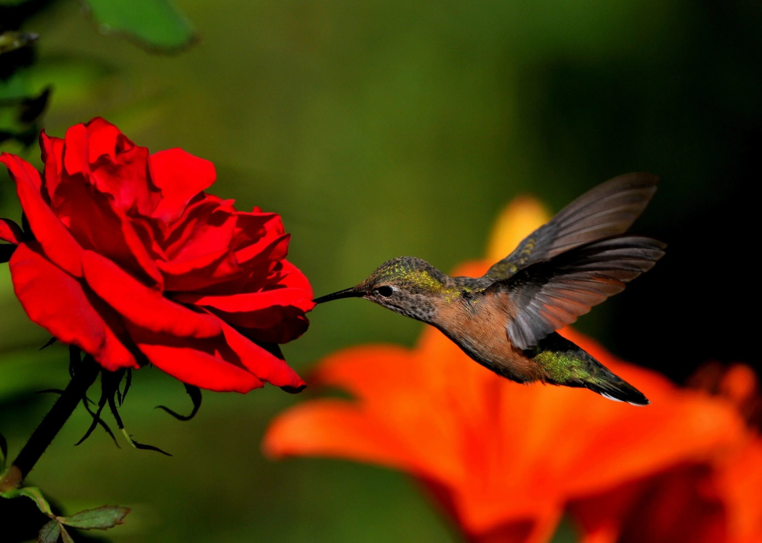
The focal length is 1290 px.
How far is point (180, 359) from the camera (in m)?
0.196
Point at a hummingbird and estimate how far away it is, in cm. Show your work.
Location: (533, 292)
Endpoints: (314, 301), (664, 246)
Span in the image = √((664 - 314)² + (301 - 246)²) = 354 px
Real span ≈ 8.1 cm
Distance = focal length · real span / span in the image = 1290 · 8.1 / 354 = 29.5 cm
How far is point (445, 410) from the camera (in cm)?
36.7
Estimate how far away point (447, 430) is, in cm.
36.4
